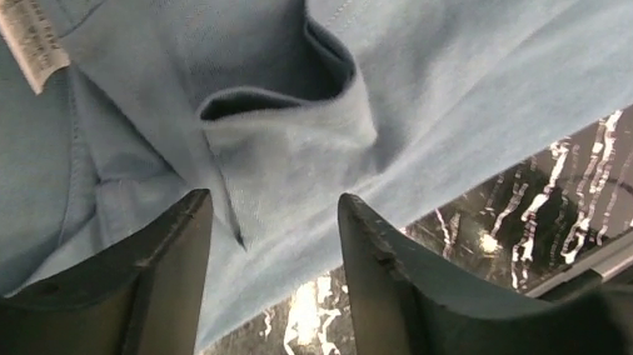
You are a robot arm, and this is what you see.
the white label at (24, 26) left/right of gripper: Left.
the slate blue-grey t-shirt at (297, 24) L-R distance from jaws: Right by 0.3 inches.
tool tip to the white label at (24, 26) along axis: 0.9 inches.
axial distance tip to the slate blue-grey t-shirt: 2.2 inches.
